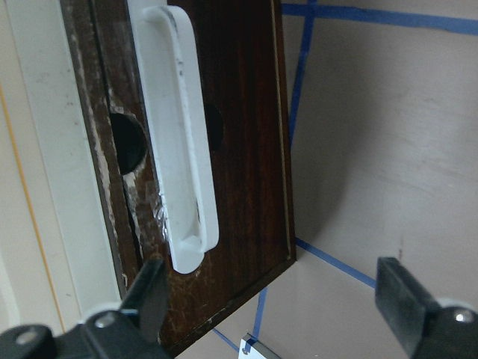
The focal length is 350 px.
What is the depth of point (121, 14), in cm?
20.8
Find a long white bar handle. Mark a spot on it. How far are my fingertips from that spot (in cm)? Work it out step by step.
Where the fingertips would meet: pixel (270, 263), depth ≈ 15.9 cm
Long white bar handle: pixel (163, 35), depth ≈ 21.7 cm
Ahead = object depth − fingertip depth = 21.7 − 15.9 = 5.8 cm
Right of the fingertips ≈ -6.2 cm
Down from the fingertips ≈ -12.7 cm
Distance = √(ahead² + right² + down²) = √(5.8² + (-6.2)² + (-12.7)²) = 15.3 cm
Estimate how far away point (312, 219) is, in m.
0.372
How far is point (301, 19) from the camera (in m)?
0.318
